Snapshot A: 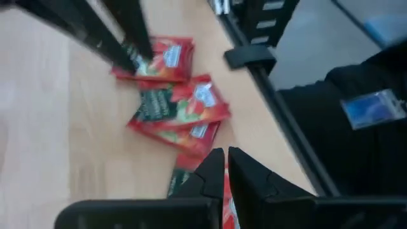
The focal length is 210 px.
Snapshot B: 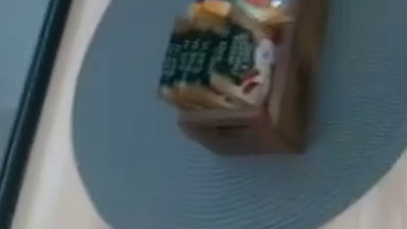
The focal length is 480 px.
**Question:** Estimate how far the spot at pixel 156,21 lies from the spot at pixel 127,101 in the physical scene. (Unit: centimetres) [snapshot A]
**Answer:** 12.7

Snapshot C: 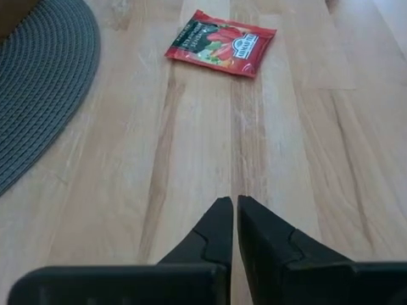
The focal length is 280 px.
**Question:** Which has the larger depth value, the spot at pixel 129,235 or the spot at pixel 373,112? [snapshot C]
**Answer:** spot at pixel 373,112

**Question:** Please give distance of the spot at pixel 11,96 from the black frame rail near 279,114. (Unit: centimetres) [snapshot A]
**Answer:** 25.6

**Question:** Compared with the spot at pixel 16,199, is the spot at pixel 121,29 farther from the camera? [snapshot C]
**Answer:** yes

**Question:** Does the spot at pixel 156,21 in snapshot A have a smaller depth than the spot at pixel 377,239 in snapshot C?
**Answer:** no

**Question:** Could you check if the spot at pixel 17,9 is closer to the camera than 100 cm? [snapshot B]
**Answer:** no

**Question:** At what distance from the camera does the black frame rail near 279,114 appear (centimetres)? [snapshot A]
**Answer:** 20.5

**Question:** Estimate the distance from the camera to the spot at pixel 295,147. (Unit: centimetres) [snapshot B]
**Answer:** 33.7

